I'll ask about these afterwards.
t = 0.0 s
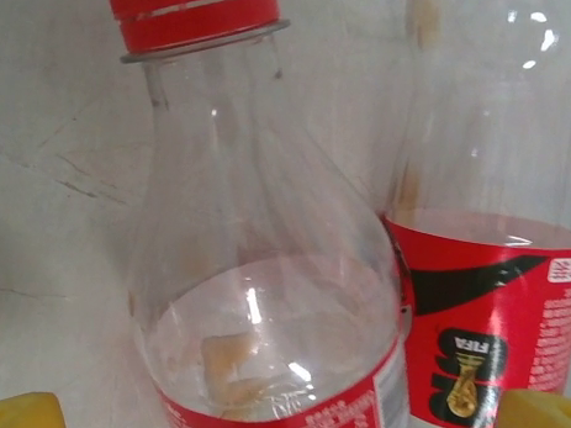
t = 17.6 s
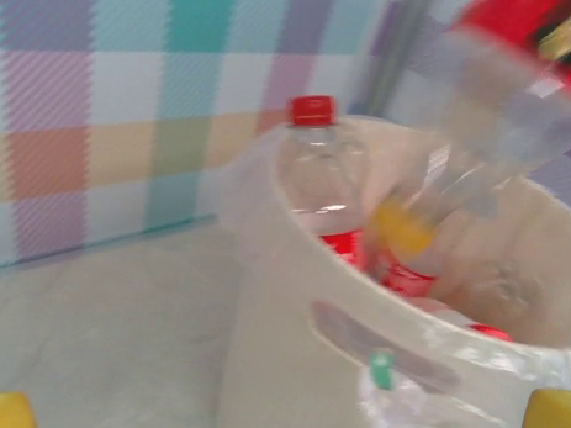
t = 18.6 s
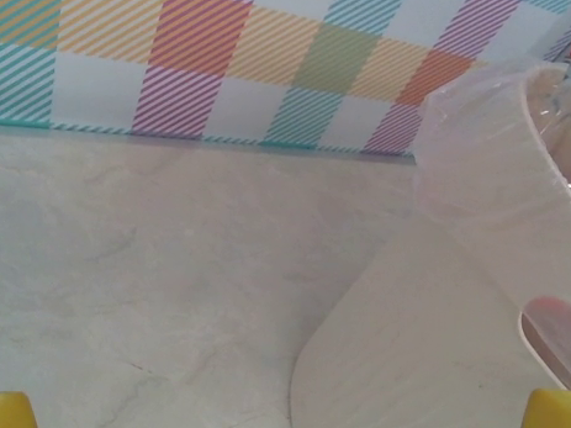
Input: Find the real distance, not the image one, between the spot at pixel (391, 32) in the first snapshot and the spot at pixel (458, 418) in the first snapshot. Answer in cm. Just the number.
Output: 13.5
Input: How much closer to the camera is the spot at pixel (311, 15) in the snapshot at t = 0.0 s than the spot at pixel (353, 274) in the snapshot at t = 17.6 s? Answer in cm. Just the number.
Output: 9.8
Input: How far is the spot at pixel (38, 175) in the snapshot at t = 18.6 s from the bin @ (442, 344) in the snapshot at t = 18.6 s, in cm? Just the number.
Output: 38.8
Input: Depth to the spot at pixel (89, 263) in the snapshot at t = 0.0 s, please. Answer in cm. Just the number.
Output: 11.6
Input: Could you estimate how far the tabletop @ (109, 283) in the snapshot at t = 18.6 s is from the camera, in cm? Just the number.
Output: 41.2
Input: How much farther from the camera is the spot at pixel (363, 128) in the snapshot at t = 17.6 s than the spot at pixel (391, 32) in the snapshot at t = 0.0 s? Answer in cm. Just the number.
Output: 23.8
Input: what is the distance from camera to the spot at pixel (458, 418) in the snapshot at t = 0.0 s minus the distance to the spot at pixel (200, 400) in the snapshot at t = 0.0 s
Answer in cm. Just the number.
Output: 5.8
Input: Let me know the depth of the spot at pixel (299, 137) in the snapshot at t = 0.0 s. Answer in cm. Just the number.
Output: 15.3
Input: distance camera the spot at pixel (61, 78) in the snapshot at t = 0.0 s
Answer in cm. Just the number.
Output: 10.5
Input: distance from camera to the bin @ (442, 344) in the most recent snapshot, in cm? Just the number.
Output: 25.2
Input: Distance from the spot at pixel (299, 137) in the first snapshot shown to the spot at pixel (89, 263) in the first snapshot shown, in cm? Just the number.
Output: 7.3
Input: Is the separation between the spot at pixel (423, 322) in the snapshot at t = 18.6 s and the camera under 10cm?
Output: no
